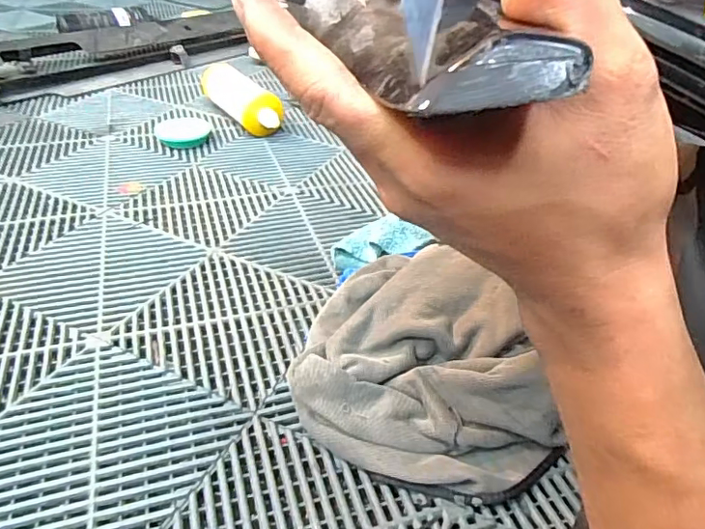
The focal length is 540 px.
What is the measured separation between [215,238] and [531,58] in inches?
26.07

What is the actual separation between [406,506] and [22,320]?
45.7 centimetres

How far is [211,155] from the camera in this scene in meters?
0.942

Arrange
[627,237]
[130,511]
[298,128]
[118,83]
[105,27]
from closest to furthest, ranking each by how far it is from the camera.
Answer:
[627,237] < [130,511] < [298,128] < [118,83] < [105,27]

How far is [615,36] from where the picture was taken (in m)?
0.146

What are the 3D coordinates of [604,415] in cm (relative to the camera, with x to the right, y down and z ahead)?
(8.4, 5.1, 18.0)

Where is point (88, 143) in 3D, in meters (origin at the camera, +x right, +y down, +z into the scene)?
(-0.473, -0.217, 0.961)

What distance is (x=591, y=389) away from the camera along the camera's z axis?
7.17 inches

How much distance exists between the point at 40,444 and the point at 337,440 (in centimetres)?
25.9

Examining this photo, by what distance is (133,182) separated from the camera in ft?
2.800

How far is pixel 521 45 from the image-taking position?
0.123 meters

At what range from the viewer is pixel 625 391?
17.3 cm

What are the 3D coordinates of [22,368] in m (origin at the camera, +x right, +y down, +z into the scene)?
(-0.332, 0.104, 0.539)

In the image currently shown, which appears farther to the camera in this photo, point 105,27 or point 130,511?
point 105,27

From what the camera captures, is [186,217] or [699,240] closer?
[699,240]

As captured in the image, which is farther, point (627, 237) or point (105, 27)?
point (105, 27)

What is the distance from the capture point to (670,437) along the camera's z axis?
0.170 meters

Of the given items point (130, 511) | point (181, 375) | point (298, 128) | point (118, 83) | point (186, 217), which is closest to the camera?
point (130, 511)

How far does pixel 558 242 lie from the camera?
167 millimetres

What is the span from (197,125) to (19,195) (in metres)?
0.336

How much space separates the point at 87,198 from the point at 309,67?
29.61 inches

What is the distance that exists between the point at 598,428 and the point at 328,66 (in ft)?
0.489

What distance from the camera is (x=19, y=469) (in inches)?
17.63
